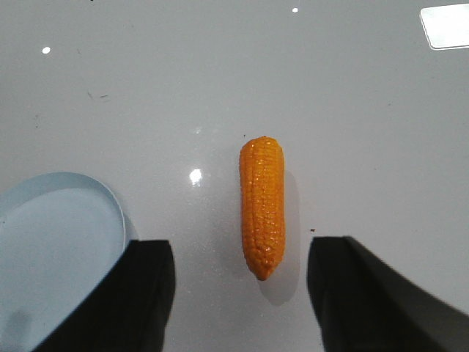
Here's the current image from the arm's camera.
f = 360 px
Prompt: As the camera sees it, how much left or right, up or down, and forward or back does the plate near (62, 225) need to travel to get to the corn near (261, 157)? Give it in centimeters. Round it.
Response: Right: 21 cm, up: 7 cm and back: 5 cm.

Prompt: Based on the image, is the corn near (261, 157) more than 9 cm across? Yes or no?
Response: No.

